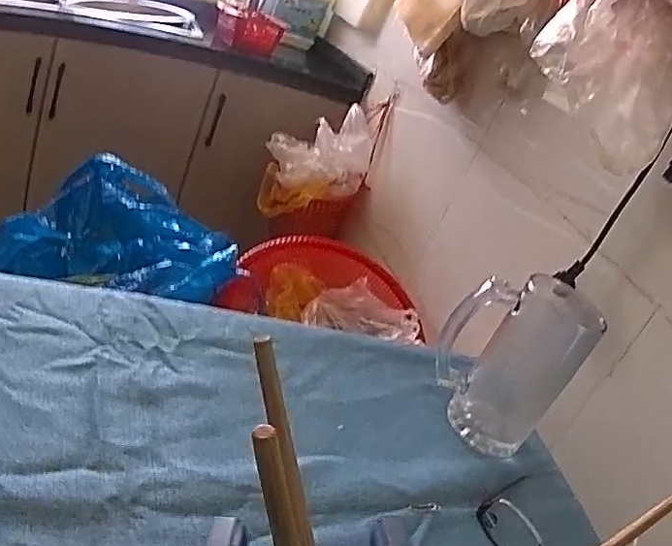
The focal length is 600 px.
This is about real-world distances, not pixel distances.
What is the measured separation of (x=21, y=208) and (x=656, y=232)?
127.8cm

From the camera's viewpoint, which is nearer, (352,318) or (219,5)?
(352,318)

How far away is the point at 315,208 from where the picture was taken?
48.36 inches

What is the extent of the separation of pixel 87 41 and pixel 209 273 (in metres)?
0.770

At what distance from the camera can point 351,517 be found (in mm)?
373

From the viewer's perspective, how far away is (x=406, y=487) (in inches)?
16.40

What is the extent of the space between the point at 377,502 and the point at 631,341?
0.398 m

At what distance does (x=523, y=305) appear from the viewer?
471 mm

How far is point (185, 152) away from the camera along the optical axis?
4.373 ft

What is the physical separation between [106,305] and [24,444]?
162 millimetres

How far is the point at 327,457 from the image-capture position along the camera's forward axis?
0.415 m

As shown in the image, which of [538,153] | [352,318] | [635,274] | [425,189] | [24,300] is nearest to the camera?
[24,300]

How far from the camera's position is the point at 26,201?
1261 mm

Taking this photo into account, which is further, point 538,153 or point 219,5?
point 219,5

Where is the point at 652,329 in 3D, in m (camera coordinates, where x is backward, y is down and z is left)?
(-0.604, 0.050, -0.356)

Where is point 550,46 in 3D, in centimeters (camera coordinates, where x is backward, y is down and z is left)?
(-63.0, -27.1, -24.6)

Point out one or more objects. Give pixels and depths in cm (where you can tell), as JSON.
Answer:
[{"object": "blue bag", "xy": [112, 240], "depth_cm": 77.7}, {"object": "glass mug", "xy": [520, 366]}]

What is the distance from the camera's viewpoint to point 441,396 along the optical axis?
0.551 meters
